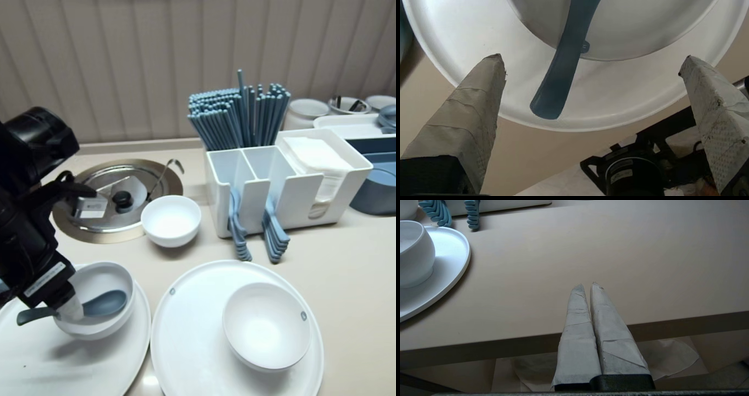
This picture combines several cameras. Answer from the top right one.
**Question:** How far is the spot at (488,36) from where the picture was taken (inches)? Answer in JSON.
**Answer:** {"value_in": 8.3}

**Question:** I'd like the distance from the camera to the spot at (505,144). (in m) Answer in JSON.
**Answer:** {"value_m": 0.307}

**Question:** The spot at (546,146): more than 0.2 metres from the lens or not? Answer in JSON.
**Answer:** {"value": true}

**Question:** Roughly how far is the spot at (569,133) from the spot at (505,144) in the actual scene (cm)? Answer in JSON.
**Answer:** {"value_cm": 7.3}

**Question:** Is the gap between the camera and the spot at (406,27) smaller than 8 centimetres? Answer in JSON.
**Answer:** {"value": false}

